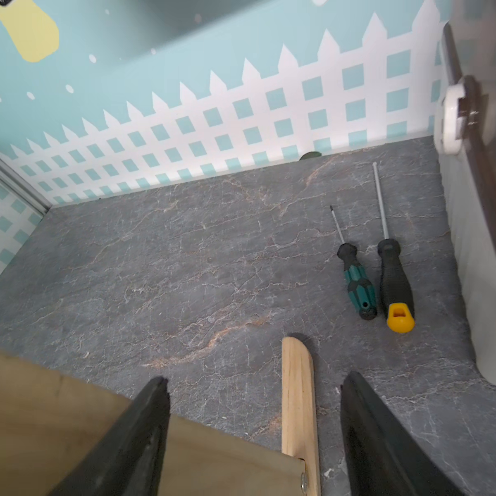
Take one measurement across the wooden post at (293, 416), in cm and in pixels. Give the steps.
Physical span ≈ 3.1 cm
Edge pixels: (282, 417), (315, 415)
Apparent span = √((315 - 282)² + (417 - 415)²) = 33 px
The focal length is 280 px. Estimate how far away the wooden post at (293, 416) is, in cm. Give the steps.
Distance from the camera = focal length × physical span / apparent span = 280 × 3.1 / 33 = 26.3 cm
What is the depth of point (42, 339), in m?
0.454
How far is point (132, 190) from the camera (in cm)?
70.0
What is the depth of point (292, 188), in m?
0.456
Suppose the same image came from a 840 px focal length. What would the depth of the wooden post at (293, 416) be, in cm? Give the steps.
Distance from the camera = focal length × physical span / apparent span = 840 × 3.1 / 33 = 78.9 cm
